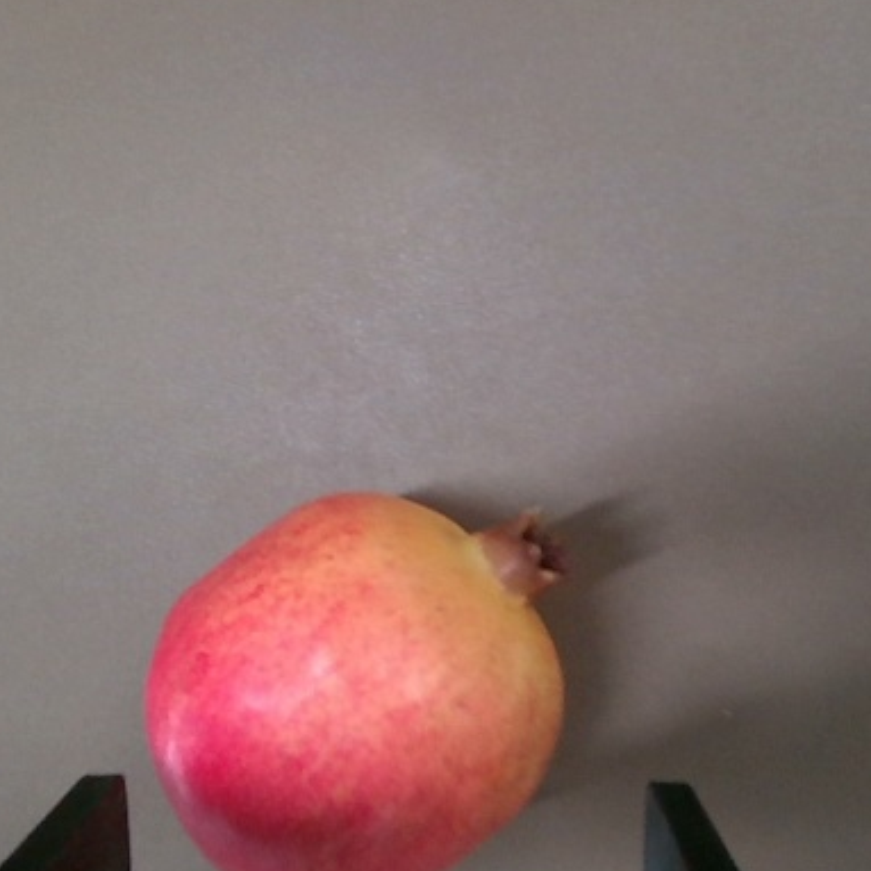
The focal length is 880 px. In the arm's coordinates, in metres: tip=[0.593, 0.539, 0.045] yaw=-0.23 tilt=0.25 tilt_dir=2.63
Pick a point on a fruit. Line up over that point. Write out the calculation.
Fruit: at (358, 694)
Spot straight below the gripper: (393, 801)
Error right in the picture ≈ 0.002 m
Error up in the picture ≈ 0.027 m
Picture right, in the arm's axes = (cos(yaw), sin(yaw)) = (cos(-0.23), sin(-0.23)) = (0.974, -0.228)
Picture up, in the arm's axes = (-sin(yaw), cos(yaw)) = (0.228, 0.974)
Move = error right × picture right + error up × picture up = 0.002 × (0.974, -0.228) + 0.027 × (0.228, 0.974) = (0.008, 0.026) m
Target = tip + move = (0.593, 0.539) + (0.008, 0.026) = (0.601, 0.565) m
Length of the move = √(0.008² + 0.026²) = 0.027 m
Lined up already (within 0.02 m)? 0.027 ≥ 0.02, so no
